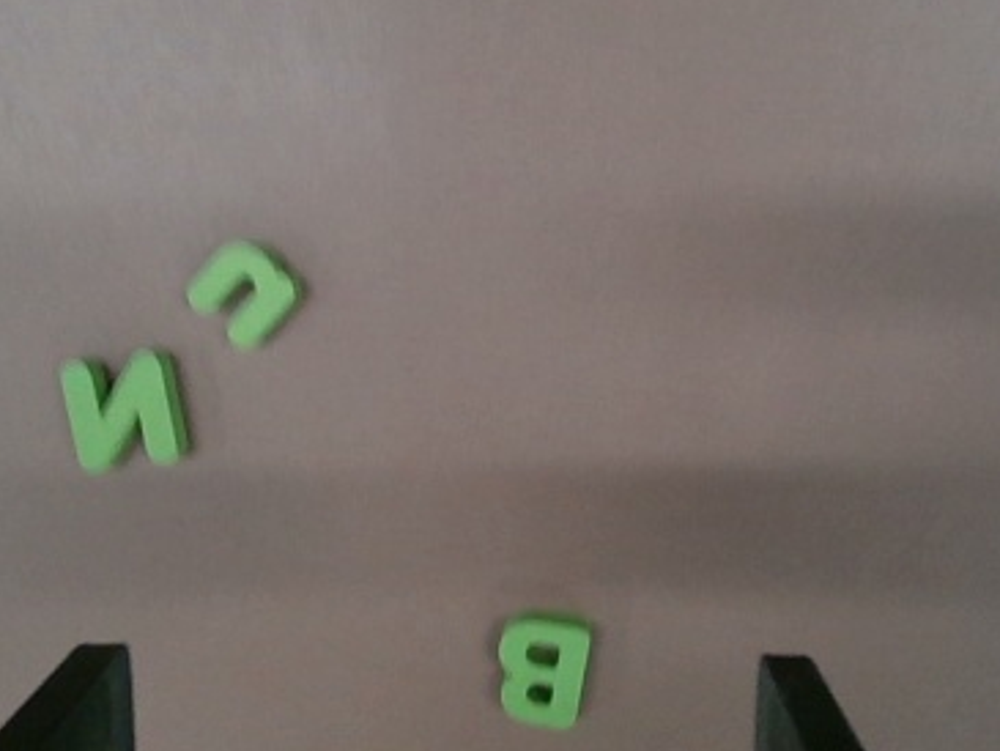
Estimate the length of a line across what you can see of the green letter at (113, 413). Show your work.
Actual size ≈ 3.2 cm
Endpoints: (68, 419), (179, 405)
Apparent size = sqrt((179 - 68)^2 + (419 - 405)^2) = 112 px
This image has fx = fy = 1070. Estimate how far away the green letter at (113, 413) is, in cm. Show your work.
Distance = focal length * actual size / apparent size = 1070 * 3.2 / 112 = 30.6 cm
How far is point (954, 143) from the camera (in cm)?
27.8
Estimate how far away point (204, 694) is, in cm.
31.5
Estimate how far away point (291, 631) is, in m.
0.31
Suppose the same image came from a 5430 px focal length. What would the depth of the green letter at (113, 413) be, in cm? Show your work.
Distance = focal length * actual size / apparent size = 5430 * 3.2 / 112 = 155.1 cm
